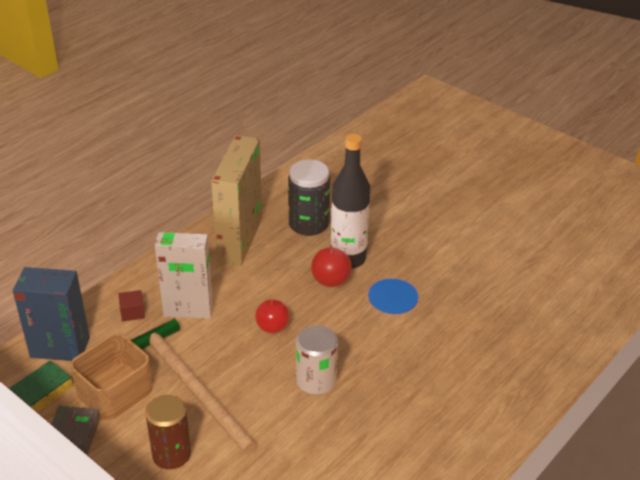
Query: Is pixel (240,447) more remote from the camera than the box at (237,200)? (yes/no)
Result: no
Query: I'd like the distance from the camera to the sponge at (42,386).
Result: about 1.70 metres
Query: From where the camera is, is pixel (197,24) the more distant one compared to pixel (256,329)? (yes/no)
Result: yes
